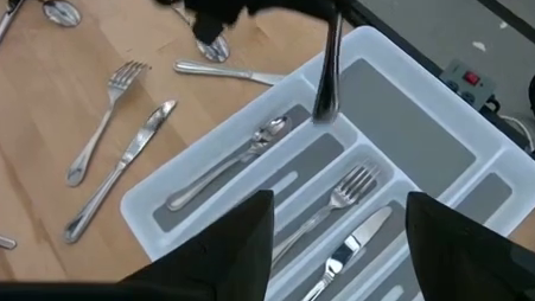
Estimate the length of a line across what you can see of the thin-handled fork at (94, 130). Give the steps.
True size ≈ 18.3 cm
Opposite edges: (66, 180), (134, 62)
Size in the image = √((134 - 66)² + (180 - 62)²) = 136 px
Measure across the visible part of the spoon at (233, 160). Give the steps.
True size ≈ 17.9 cm
Opposite edges: (171, 209), (289, 119)
Size in the image = √((289 - 171)² + (209 - 119)²) = 148 px
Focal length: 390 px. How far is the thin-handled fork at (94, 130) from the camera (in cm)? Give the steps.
Depth = focal length · true size / size in the image = 390 · 18.3 / 136 = 52.5 cm
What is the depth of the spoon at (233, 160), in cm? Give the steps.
Depth = focal length · true size / size in the image = 390 · 17.9 / 148 = 47.2 cm
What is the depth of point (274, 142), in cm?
48.2
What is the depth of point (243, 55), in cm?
55.7
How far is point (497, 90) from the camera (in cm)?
153.9
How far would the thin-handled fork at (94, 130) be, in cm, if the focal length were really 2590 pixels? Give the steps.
Depth = focal length · true size / size in the image = 2590 · 18.3 / 136 = 348.5 cm
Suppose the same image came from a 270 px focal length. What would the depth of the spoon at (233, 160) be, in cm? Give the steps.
Depth = focal length · true size / size in the image = 270 · 17.9 / 148 = 32.7 cm
